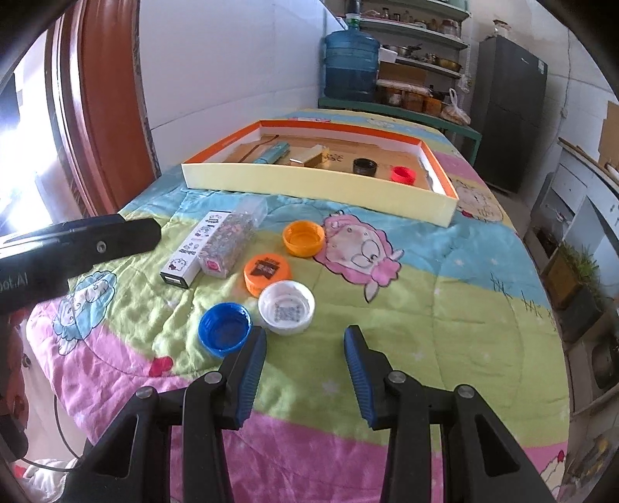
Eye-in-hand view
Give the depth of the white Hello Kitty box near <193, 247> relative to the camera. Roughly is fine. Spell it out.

seventeen centimetres

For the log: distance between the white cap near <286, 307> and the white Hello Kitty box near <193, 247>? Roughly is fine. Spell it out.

nine centimetres

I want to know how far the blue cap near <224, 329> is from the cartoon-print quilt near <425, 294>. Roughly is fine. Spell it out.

thirteen centimetres

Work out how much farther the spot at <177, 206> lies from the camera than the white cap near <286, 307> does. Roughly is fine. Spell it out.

nine centimetres

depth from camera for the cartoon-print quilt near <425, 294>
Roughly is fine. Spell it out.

fifteen centimetres

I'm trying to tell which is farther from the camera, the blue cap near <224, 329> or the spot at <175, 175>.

the spot at <175, 175>

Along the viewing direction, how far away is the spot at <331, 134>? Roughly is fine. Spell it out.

thirty-seven centimetres

